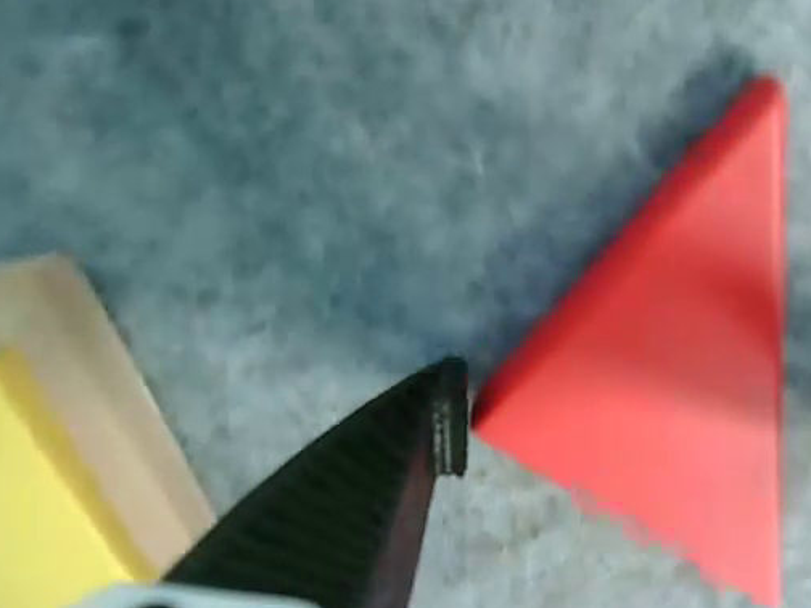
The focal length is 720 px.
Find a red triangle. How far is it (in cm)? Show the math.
Location: (639, 398)
Endpoints: (528, 338), (780, 341)
Span in the image = sqrt((780 - 528)^2 + (341 - 338)^2) = 252 px
Actual span ≈ 3.8 cm
Distance from the camera = focal length * actual span / span in the image = 720 * 3.8 / 252 = 10.9 cm
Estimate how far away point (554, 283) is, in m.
0.112
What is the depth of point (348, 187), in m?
0.106
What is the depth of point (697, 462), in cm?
11.9
